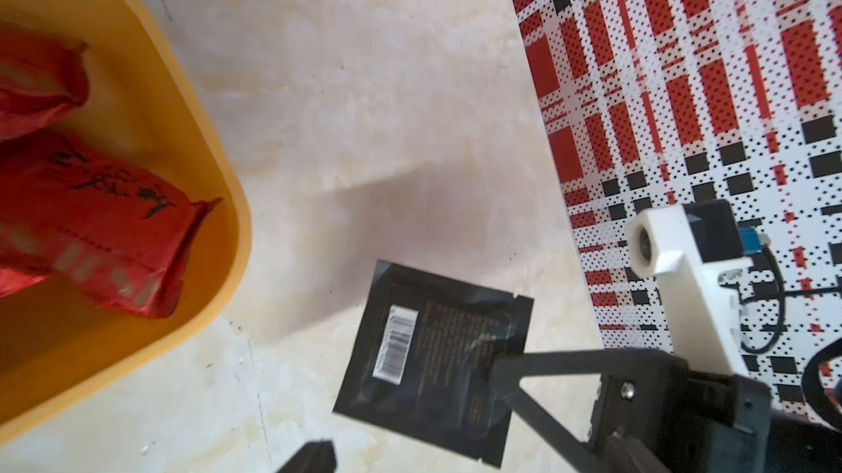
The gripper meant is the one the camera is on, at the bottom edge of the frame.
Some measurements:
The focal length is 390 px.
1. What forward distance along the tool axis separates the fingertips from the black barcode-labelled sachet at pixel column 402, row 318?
The black barcode-labelled sachet at pixel column 402, row 318 lies ahead of the gripper tips, along the gripper axis, by 102 mm.
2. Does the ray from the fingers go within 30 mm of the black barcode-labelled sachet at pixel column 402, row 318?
Nope.
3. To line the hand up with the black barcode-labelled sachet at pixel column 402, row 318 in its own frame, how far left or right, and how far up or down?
To line the gripper up with the black barcode-labelled sachet at pixel column 402, row 318 in its own frame, it should move 34 mm left and 37 mm down.
